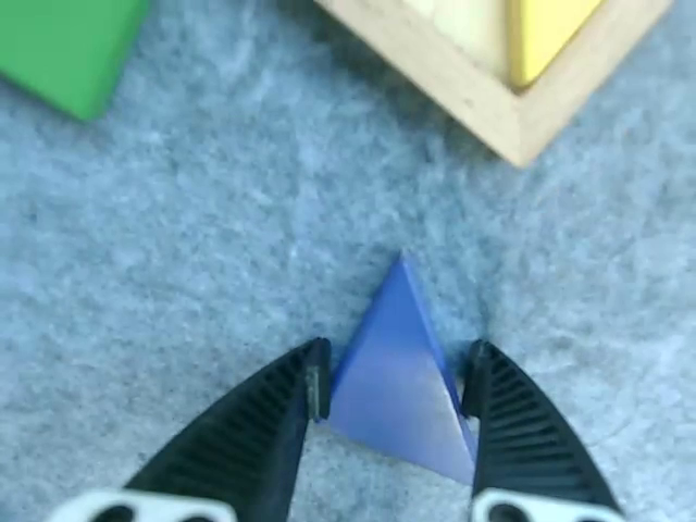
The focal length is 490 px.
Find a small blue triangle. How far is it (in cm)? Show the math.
Position in the image: (395, 401)
Endpoints: (330, 410), (446, 365)
Apparent size = √((446 − 330)² + (410 − 365)²) = 124 px
Actual size ≈ 2.9 cm
Depth = focal length × actual size / apparent size = 490 × 2.9 / 124 = 11.5 cm
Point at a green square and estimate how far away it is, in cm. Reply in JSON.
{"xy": [63, 48], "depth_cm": 8.6}
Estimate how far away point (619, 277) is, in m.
0.109
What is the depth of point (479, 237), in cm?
10.7
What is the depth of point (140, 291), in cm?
11.4
